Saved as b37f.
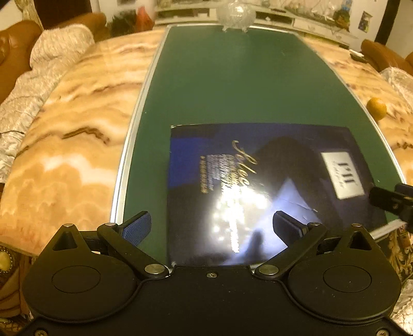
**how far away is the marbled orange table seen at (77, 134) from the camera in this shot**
about 12.6 inches

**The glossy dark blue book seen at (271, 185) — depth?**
about 7.6 inches

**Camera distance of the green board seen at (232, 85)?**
about 15.1 inches

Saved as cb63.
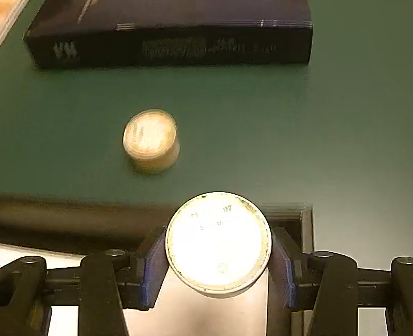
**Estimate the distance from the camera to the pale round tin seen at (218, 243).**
about 5.1 inches

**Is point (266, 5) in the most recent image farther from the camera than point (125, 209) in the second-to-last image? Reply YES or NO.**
YES

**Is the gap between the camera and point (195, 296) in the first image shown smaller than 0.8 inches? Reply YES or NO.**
NO

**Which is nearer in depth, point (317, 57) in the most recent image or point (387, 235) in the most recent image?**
point (387, 235) in the most recent image

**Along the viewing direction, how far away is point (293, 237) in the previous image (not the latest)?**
about 4.1 inches

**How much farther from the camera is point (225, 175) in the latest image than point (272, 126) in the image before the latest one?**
1.9 inches

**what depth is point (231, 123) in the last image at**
about 12.1 inches

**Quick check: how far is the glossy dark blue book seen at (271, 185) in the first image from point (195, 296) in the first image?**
about 6.3 inches

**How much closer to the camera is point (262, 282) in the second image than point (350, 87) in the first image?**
7.6 inches

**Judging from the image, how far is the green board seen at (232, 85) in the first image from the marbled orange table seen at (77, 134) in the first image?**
about 13.4 inches

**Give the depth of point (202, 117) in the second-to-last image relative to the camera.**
about 12.9 inches

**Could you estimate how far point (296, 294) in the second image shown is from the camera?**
about 3.8 inches

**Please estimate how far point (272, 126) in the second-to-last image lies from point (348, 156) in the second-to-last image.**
about 4.6 inches

